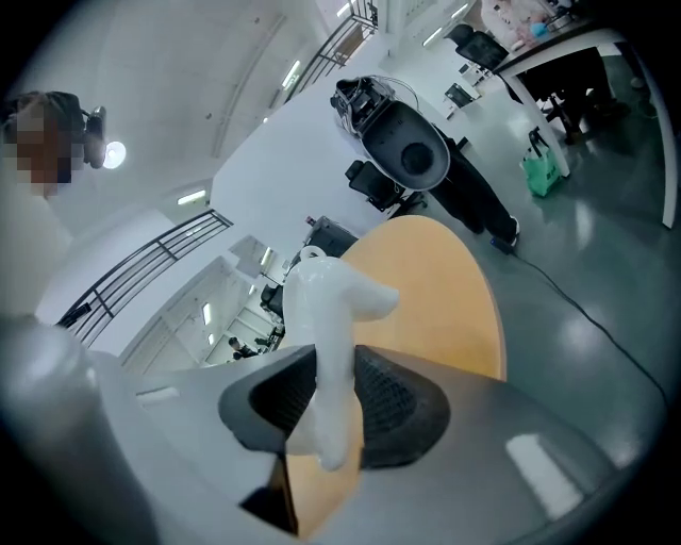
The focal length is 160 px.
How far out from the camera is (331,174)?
6.422 feet

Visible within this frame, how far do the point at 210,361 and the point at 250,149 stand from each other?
19.256ft

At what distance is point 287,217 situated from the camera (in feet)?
8.083

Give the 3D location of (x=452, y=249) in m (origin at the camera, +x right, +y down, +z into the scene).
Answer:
(0.127, -0.022, 0.159)

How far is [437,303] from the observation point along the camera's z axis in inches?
5.48

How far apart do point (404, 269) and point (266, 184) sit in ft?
8.757

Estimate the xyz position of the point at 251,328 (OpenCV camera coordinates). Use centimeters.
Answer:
(-353.7, 235.9, 574.3)

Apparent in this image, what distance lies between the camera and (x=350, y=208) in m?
2.164

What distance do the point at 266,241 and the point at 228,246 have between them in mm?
699

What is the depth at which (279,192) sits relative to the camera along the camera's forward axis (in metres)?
2.232

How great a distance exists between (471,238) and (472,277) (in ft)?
3.448

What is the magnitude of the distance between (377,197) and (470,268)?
200.0 cm

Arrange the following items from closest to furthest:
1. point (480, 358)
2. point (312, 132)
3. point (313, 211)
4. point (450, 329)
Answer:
point (480, 358), point (450, 329), point (312, 132), point (313, 211)

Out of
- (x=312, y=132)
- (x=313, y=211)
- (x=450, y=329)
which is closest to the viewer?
(x=450, y=329)

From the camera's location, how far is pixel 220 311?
3728 mm

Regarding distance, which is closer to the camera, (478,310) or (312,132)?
(478,310)

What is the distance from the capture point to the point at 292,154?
1.885 metres

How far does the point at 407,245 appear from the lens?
0.263 m

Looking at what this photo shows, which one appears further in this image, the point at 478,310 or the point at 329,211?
the point at 329,211

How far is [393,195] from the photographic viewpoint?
1657mm

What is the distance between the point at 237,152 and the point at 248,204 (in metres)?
0.883

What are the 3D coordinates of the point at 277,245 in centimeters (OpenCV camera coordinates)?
(-117.3, -44.9, 286.2)

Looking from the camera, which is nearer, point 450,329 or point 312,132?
point 450,329
